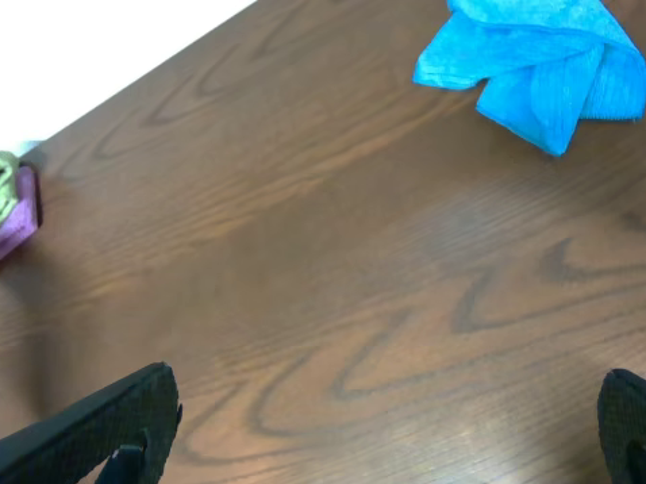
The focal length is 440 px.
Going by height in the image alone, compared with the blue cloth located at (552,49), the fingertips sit lower.
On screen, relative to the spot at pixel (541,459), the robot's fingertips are higher.
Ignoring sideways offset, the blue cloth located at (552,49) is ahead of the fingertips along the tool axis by 15.3 inches.
